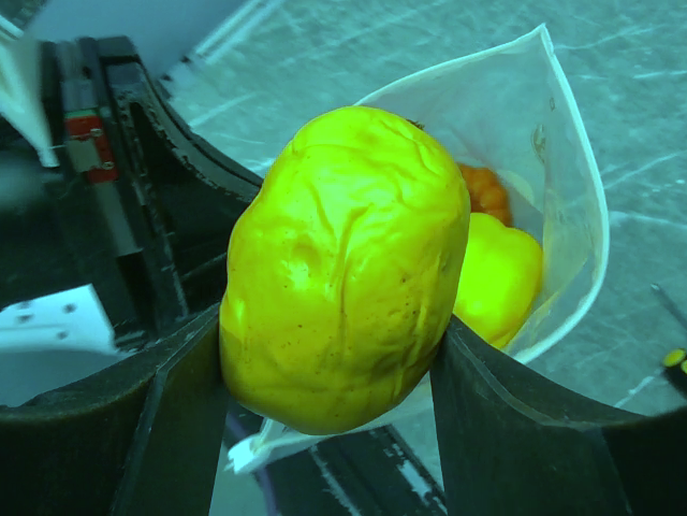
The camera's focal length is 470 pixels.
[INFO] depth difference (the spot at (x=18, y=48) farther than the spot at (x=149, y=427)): 0.028 meters
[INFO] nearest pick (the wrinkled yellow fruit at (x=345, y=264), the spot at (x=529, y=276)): the wrinkled yellow fruit at (x=345, y=264)
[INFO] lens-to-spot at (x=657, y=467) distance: 0.042 meters
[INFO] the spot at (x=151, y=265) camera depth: 0.165 meters
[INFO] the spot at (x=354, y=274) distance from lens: 0.100 meters
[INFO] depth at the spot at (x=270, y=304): 0.106 meters
